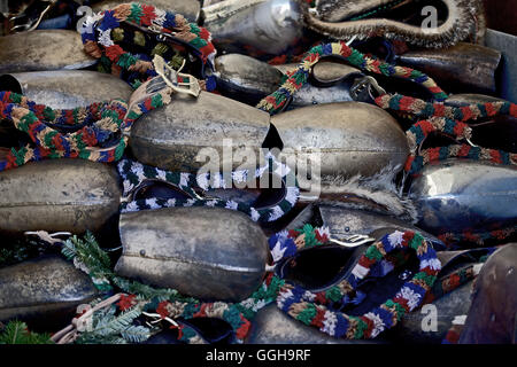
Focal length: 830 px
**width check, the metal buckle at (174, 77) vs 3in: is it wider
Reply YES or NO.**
NO

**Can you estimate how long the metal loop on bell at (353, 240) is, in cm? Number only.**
6.4

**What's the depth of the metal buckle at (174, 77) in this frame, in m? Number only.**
1.215

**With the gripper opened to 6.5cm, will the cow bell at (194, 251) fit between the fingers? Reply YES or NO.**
NO

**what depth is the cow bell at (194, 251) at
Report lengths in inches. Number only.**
43.2

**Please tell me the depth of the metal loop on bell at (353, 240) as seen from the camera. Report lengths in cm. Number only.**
118.8

